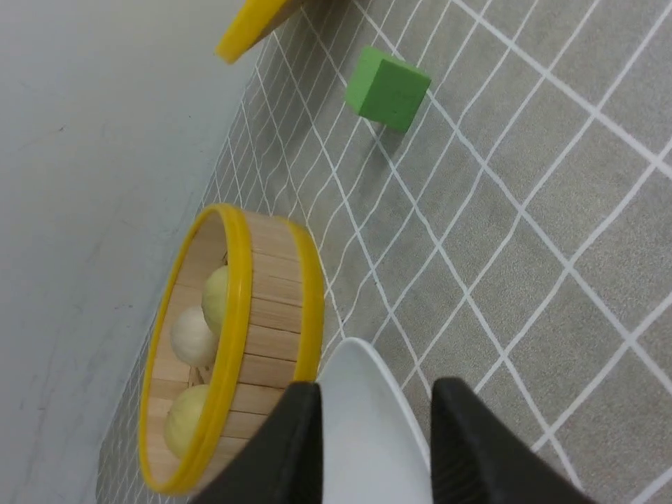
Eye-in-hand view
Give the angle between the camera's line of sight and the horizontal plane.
approx. 25°

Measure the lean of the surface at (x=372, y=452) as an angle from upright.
approx. 88°

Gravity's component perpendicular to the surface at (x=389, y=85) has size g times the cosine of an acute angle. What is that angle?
approx. 90°

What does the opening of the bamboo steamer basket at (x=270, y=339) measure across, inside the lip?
approx. 21.1 cm

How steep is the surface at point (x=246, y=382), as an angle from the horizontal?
approx. 87°

